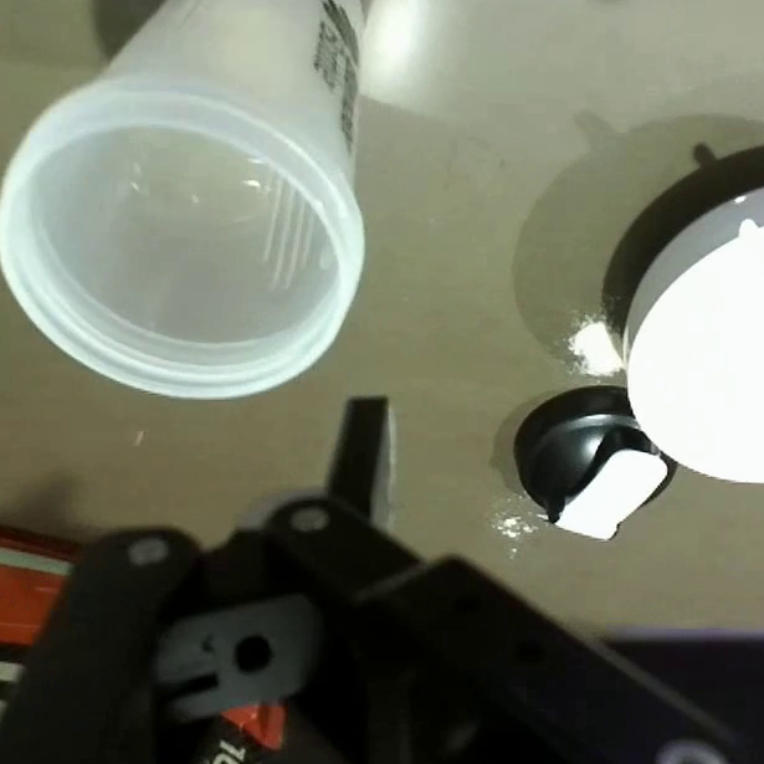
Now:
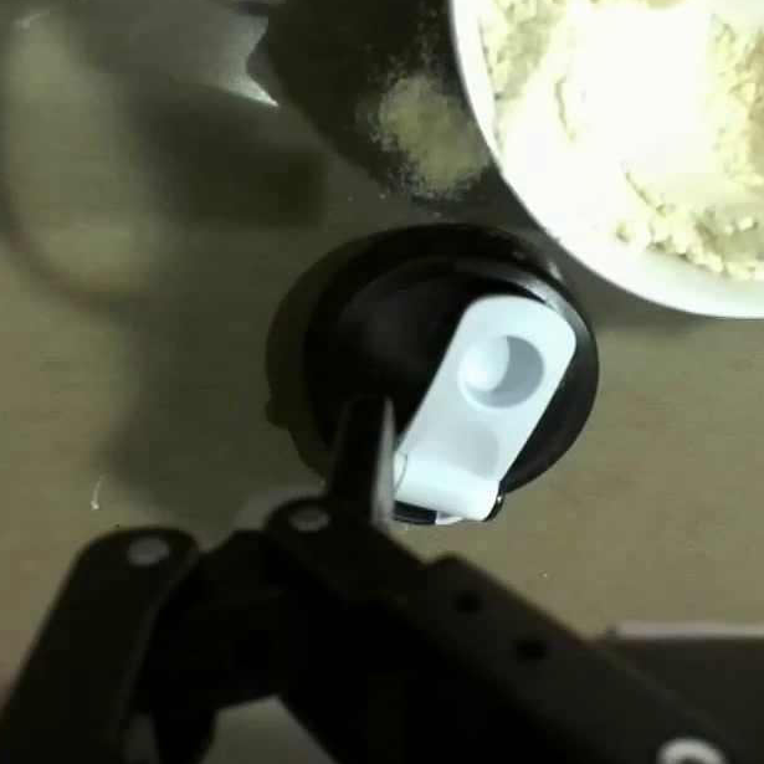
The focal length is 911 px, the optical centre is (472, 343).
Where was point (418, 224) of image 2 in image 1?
[588, 385]
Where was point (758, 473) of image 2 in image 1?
out of view
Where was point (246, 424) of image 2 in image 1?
[477, 469]
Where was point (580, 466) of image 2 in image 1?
[660, 499]
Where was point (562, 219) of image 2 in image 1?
[669, 442]
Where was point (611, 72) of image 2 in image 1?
[703, 375]
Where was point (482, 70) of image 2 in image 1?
[640, 387]
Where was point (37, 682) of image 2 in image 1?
on the gripper
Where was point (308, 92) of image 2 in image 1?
[539, 328]
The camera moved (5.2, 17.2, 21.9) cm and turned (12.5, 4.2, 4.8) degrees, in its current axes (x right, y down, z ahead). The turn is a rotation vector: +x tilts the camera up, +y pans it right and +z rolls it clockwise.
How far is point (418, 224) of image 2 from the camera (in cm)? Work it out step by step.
Match in image 1: (588, 385)
Lens distortion: small
Without the rotation = (588, 385) rotated by (-12.5, -4.2, -4.8) degrees = (535, 581)
Shift in y = 581 - 224 = 357 px
Pixels from centre = 581 - 343 = 238 px
Depth = (focal length * move down - pixels from centre * move ahead) / shift = (911 * 17.2 - 238 * 21.9) / 357 = (15669.2 - 5212.2) / 357 = 10457 / 357 = 29.3 cm
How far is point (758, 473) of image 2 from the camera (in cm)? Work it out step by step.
Match in image 1: out of view, so can't triangulate
Depth by eye ~ 35.6 cm
